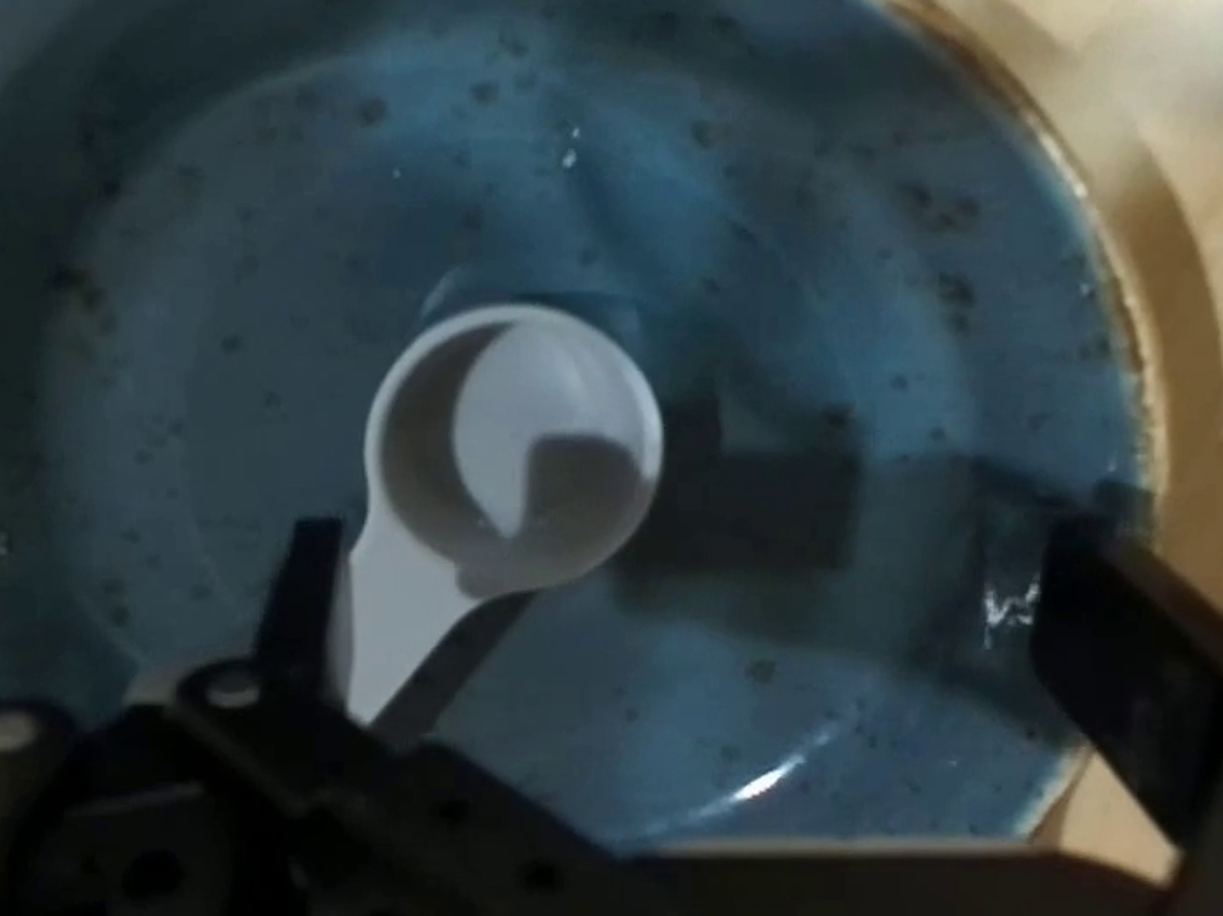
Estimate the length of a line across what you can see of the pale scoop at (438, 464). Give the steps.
Actual size ≈ 3.9 cm
Endpoints: (380, 383), (530, 593)
Apparent size = √((530 − 380)² + (593 − 383)²) = 258 px
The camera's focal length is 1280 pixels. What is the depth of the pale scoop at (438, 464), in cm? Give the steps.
Depth = focal length × actual size ÷ apparent size = 1280 × 3.9 ÷ 258 = 19.3 cm
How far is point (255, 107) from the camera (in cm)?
18.6
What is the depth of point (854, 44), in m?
0.156
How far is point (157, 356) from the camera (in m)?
0.203
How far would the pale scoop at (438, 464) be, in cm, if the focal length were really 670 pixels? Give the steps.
Depth = focal length × actual size ÷ apparent size = 670 × 3.9 ÷ 258 = 10.1 cm
